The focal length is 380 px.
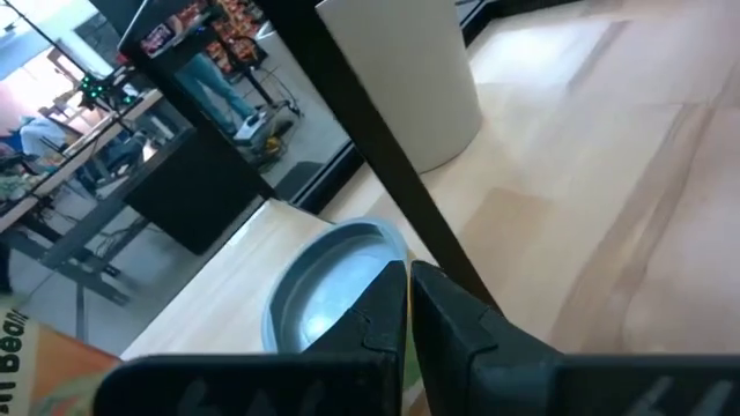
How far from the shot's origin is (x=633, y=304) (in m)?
0.151

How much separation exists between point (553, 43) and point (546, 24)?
0.131 feet

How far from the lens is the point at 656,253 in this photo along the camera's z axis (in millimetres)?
160

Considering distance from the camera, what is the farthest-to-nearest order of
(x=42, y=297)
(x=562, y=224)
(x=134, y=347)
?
(x=42, y=297) → (x=134, y=347) → (x=562, y=224)

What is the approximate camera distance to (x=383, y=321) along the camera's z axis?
68 millimetres

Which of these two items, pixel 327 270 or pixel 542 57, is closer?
pixel 327 270

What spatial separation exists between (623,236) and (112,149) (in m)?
2.896

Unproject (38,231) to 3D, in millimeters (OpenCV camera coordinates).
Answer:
(-2023, 121, 2240)

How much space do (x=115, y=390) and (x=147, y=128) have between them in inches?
113.65

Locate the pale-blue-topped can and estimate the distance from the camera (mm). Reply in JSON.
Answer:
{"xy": [330, 283], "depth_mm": 153}

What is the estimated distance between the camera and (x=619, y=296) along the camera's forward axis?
0.512 feet

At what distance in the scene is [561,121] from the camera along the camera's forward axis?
0.801ft

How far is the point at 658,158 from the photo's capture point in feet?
0.619

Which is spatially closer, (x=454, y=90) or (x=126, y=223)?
(x=454, y=90)

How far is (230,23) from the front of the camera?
2990 mm

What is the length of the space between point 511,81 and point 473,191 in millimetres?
122

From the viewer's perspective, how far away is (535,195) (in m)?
0.215

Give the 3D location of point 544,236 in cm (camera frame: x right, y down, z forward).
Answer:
(8.9, 1.3, 19.4)
